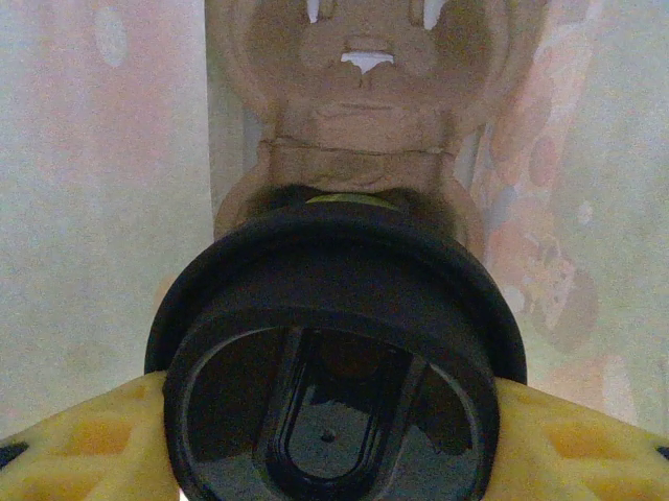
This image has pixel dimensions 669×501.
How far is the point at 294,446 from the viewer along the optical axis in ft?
0.278

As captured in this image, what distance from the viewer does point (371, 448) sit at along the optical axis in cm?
8.4

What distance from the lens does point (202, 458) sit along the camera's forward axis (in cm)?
8.0

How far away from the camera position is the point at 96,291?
18.3cm

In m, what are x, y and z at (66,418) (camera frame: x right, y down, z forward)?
(-0.049, 0.031, 0.073)

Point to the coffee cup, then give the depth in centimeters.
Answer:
(335,271), 7.5 centimeters

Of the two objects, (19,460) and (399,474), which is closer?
(19,460)

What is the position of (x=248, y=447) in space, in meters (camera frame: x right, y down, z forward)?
(-0.018, 0.040, 0.082)

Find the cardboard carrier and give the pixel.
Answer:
[361, 104]

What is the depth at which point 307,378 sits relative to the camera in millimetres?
80

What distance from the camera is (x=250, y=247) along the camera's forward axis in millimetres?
82

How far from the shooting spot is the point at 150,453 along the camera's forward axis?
0.071 metres

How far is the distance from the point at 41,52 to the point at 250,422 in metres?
0.155

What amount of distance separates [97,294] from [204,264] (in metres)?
0.132

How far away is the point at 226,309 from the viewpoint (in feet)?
0.227

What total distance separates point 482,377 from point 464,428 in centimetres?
1.2
